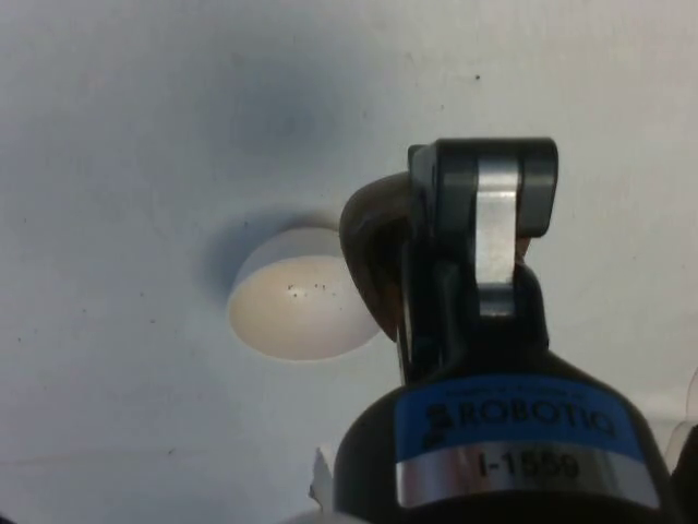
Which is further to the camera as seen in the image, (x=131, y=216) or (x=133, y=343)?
(x=133, y=343)

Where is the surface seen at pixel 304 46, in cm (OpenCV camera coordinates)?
(-2.6, -12.9, 37.8)

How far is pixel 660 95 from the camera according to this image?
42.8cm

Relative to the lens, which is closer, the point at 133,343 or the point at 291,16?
the point at 291,16

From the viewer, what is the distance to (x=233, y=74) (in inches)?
15.20

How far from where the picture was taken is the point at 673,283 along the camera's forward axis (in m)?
0.573

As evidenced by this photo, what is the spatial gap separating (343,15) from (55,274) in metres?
0.283

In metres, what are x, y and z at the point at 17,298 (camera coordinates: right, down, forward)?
(-0.251, 0.018, 0.504)

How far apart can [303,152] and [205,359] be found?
238 mm

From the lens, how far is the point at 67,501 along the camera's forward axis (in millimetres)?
752

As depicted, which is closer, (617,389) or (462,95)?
(462,95)

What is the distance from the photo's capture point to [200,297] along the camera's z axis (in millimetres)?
524

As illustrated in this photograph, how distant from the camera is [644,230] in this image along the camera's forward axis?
0.521 meters

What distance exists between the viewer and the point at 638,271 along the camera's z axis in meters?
0.556

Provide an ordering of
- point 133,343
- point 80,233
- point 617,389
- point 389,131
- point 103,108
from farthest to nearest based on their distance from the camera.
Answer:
point 617,389 → point 133,343 → point 80,233 → point 389,131 → point 103,108

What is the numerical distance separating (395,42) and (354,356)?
0.307 m

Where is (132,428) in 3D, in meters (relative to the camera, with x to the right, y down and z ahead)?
(-0.214, 0.151, 0.655)

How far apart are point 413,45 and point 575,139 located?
13.6 cm

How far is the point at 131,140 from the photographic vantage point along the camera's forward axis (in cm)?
41.2

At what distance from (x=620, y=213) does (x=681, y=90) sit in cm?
10.6

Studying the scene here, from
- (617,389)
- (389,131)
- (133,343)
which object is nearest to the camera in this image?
(389,131)

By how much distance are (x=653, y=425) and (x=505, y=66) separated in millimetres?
529

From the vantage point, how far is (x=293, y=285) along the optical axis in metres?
0.517
